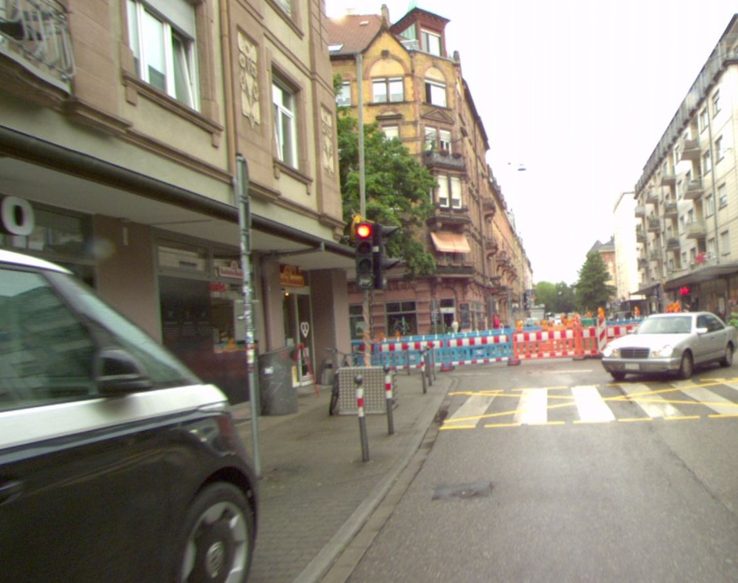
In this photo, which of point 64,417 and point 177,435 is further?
point 177,435

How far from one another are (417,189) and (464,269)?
7.36 metres

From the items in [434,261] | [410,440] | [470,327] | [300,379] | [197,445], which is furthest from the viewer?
[470,327]

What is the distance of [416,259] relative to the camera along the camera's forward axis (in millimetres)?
33129

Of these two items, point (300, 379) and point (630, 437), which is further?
point (300, 379)

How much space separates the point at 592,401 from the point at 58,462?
9.46 m

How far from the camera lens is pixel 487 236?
5320cm

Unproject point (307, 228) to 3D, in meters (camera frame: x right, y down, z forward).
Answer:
(-1.17, -1.45, 15.11)

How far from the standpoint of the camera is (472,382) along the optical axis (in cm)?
1564

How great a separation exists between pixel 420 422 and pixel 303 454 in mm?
2316

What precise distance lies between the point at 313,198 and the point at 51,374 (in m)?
13.2

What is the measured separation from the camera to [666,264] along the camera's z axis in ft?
161

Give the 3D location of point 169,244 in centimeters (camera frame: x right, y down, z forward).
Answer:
(-262, -66, 1004)

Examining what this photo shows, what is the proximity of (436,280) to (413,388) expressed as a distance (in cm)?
2324

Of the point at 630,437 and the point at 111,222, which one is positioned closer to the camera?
the point at 630,437

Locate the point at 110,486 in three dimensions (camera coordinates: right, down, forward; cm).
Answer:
(-93, 77, 273)

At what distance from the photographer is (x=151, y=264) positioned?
962cm

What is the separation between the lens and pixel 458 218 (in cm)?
3839

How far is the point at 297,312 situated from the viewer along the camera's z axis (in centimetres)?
1539

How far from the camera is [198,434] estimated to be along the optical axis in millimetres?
3533

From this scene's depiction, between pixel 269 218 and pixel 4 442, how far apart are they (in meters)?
11.0

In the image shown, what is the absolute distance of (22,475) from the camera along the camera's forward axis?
245 cm

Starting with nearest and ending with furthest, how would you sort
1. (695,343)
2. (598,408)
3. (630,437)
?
(630,437) → (598,408) → (695,343)
